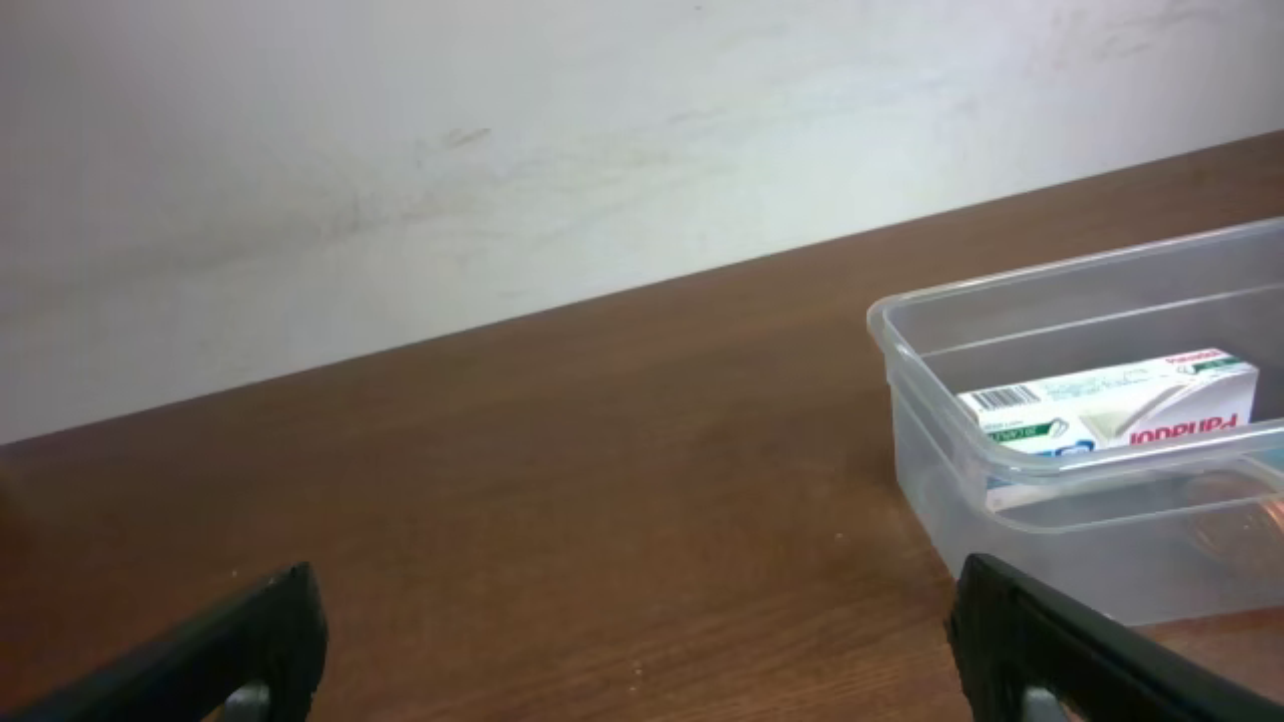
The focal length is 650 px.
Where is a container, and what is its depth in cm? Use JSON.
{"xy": [1156, 544], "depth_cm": 22.1}
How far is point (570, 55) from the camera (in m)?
0.530
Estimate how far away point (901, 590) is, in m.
0.285
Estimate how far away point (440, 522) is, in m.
0.384
